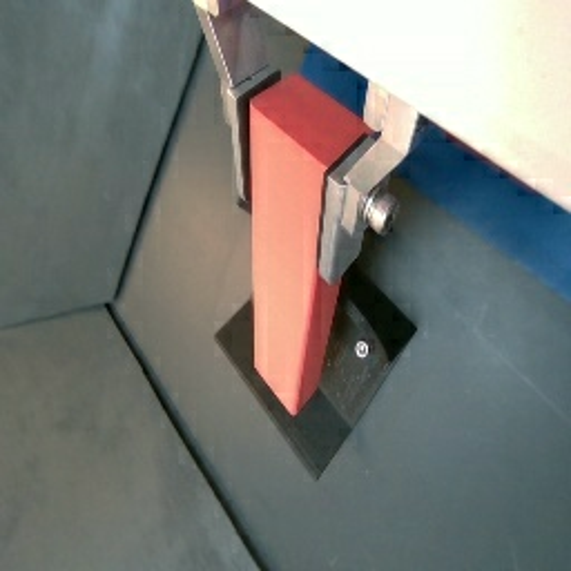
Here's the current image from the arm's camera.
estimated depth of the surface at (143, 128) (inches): 13.7
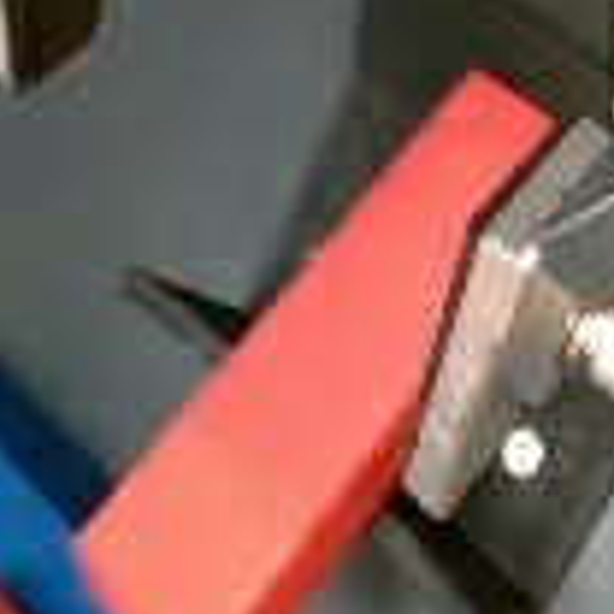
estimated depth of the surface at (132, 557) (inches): 8.0
